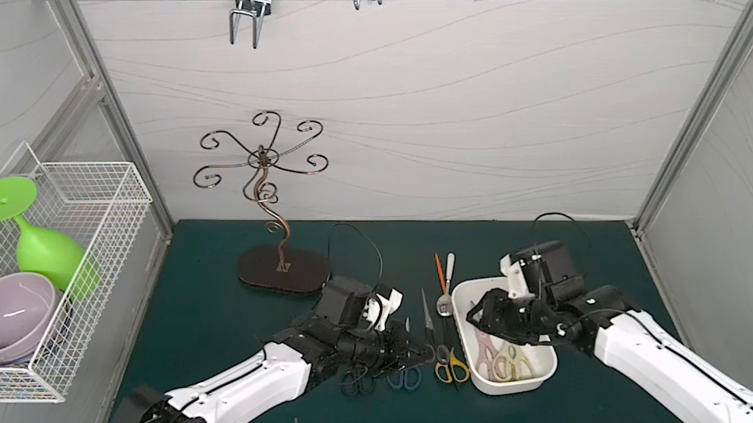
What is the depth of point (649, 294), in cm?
112.0
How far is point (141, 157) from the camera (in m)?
1.09
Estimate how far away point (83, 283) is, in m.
0.64
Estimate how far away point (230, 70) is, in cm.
95.3
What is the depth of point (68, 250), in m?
0.65
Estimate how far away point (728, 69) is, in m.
0.94
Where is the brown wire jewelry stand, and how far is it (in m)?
(254, 265), 1.134 m
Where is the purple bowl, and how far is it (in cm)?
(3, 320), 63.1 cm
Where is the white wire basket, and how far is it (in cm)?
(15, 294), 62.3 cm
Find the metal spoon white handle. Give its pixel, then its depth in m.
(444, 306), 1.084 m
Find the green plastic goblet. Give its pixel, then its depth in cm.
(5, 199), 59.5 cm
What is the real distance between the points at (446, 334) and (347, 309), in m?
0.40
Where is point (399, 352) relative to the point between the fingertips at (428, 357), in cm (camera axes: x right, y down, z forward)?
-5.1, -2.3, -9.1
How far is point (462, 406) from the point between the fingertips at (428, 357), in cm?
17.8
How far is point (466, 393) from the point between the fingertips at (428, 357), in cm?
18.1
